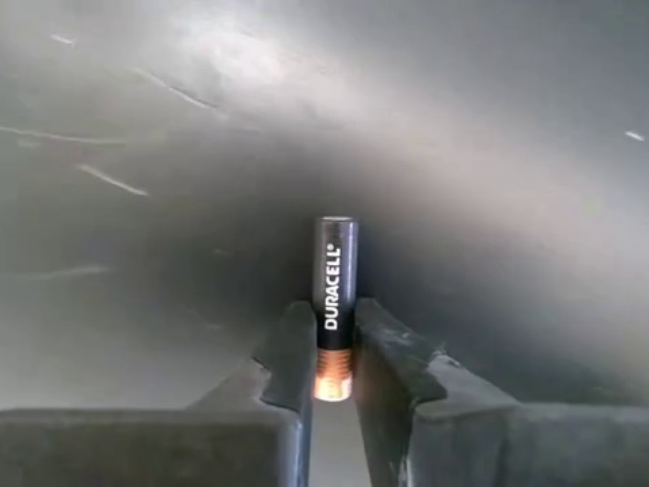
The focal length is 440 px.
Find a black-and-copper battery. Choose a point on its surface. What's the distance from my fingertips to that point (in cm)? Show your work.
Where the fingertips would meet: pixel (327, 320), depth ≈ 10.9 cm
Black-and-copper battery: pixel (335, 248), depth ≈ 10.1 cm
Ahead = object depth - fingertip depth = 10.1 - 10.9 = -0.8 cm
Right of the fingertips ≈ 0.1 cm
Down from the fingertips ≈ -1.8 cm
Distance = √(ahead² + right² + down²) = √((-0.8)² + 0.1² + (-1.8)²) = 2.0 cm
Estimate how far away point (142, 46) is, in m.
0.109
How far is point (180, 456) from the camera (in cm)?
3.6
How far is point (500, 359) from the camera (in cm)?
11.9
